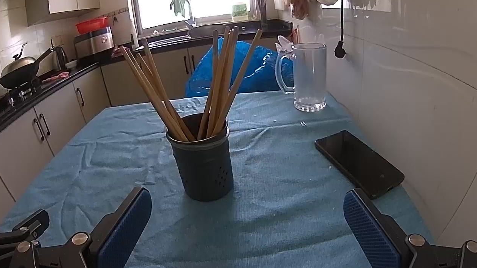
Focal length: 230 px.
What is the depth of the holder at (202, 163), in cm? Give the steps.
True size ≈ 7.0 cm
Edge pixels: (177, 167), (230, 159)
Apparent size = sqrt((230 - 177)^2 + (167 - 159)^2) = 54 px
Depth = focal length * true size / apparent size = 230 * 7.0 / 54 = 29.8 cm
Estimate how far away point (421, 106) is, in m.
0.36
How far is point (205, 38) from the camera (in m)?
1.48
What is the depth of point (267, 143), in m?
0.43
